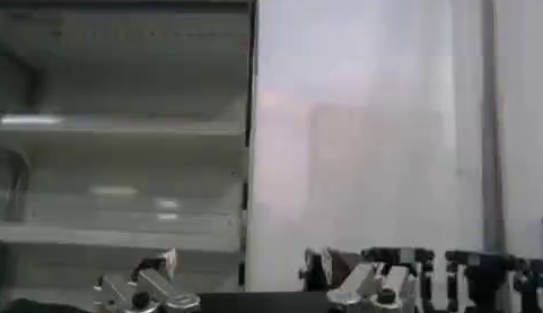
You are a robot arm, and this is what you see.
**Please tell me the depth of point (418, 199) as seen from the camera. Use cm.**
Looks like 173.9 centimetres.

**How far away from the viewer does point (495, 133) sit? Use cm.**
The camera is 180.2 centimetres from point (495, 133).

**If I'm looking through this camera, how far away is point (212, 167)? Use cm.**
The depth is 149.6 centimetres.

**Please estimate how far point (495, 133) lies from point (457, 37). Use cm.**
About 48.9 centimetres apart.

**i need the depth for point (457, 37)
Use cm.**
I'd estimate 188.7 centimetres.

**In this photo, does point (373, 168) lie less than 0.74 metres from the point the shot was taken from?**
no

